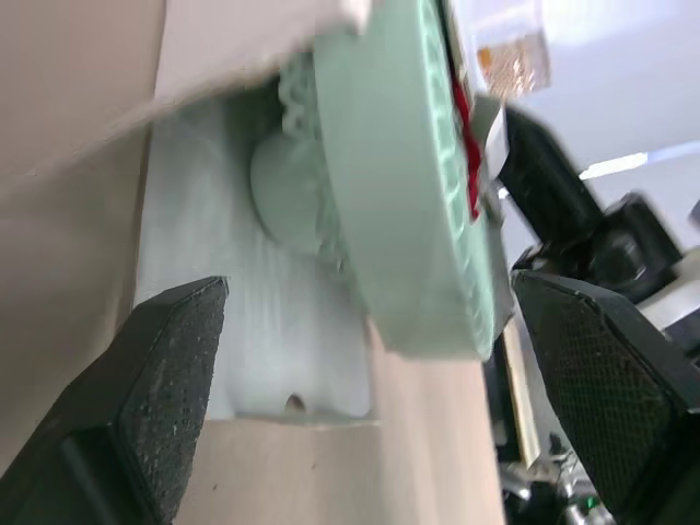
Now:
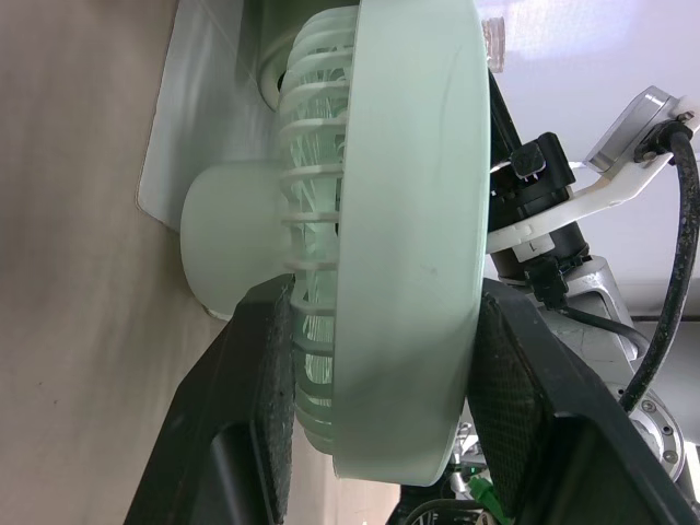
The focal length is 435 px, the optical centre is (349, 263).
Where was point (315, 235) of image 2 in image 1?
moved
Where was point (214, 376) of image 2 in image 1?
on the gripper
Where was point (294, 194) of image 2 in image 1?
moved
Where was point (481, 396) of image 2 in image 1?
on the gripper
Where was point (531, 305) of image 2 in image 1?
on the gripper
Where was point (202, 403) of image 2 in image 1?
on the gripper
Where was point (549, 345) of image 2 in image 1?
on the gripper
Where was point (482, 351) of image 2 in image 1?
on the gripper
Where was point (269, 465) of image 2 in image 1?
on the gripper
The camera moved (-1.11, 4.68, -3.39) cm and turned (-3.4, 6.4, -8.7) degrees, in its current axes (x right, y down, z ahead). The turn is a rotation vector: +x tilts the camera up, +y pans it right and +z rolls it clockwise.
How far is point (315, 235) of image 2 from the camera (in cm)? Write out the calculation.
Match in image 1: it moved, so can't triangulate
Depth by eye ~ 8.0 cm
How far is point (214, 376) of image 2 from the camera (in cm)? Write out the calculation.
Match in image 1: it moves with the camera, so can't triangulate
Depth by eye ~ 6.4 cm
